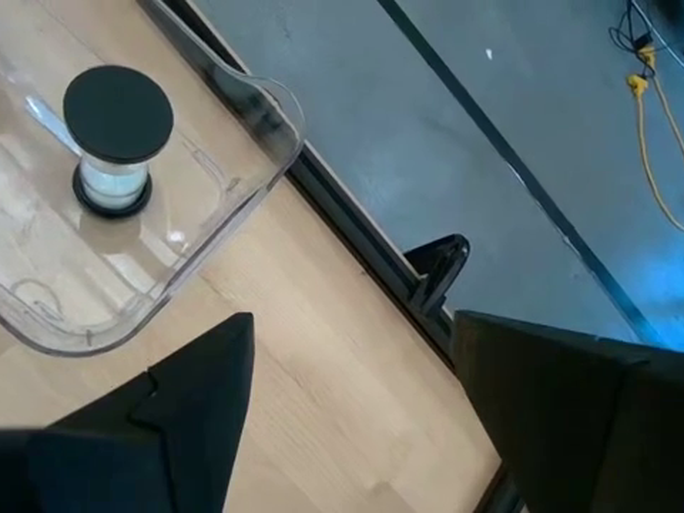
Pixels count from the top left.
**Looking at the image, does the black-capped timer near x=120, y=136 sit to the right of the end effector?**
no

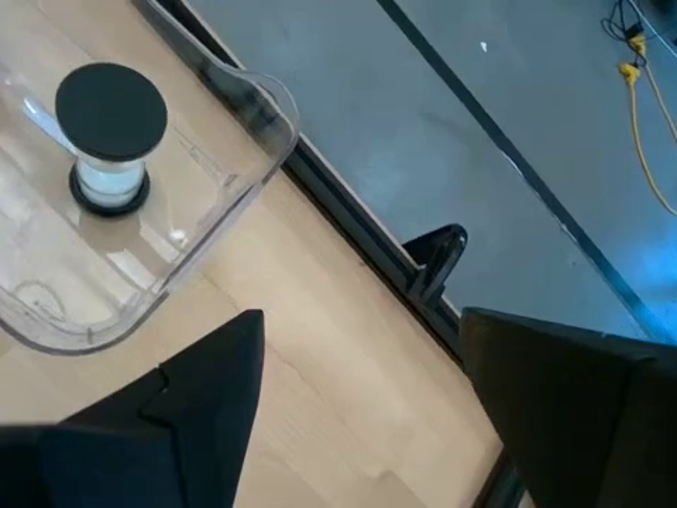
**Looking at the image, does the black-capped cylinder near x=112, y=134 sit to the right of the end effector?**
no

